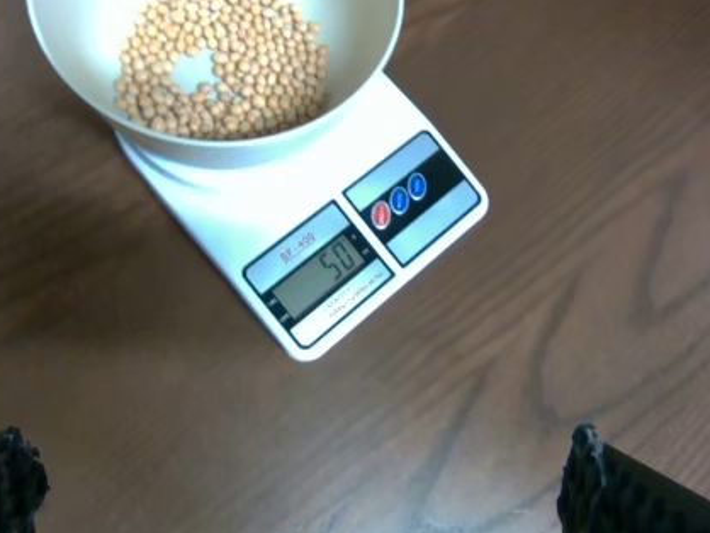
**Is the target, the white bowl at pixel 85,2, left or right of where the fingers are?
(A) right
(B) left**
B

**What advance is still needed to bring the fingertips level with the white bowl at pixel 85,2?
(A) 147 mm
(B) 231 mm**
B

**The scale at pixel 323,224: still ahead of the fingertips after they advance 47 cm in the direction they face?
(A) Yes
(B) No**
B

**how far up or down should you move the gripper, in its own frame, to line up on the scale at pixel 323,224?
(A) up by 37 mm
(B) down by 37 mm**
B

